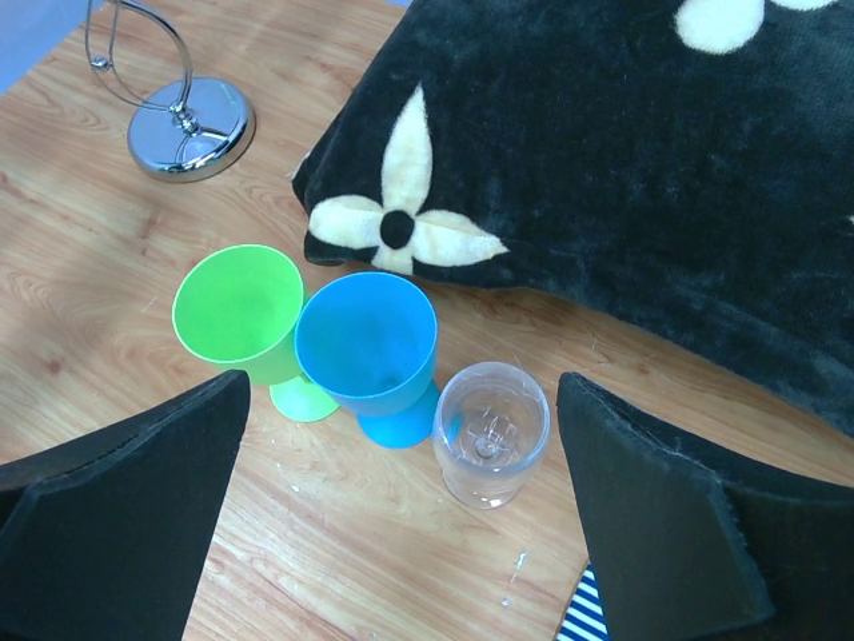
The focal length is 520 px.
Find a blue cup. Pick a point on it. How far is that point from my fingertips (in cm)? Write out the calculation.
Where the fingertips would meet: pixel (400, 385), depth ≈ 14.9 cm
Blue cup: pixel (366, 334), depth ≈ 36.0 cm
Forward = object depth − fingertip depth = 36.0 − 14.9 = 21.1 cm
Right of the fingertips ≈ -3.3 cm
Down from the fingertips ≈ -0.7 cm
Straight-line distance = √(forward² + right² + down²) = √(21.1² + (-3.3)² + (-0.7)²) = 21.4 cm
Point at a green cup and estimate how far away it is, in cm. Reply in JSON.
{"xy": [238, 303], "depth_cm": 37.1}
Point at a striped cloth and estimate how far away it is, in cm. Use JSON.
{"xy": [582, 621], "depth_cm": 37.3}
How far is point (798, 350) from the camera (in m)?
0.305
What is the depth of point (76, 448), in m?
0.088
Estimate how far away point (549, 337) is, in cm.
47.6
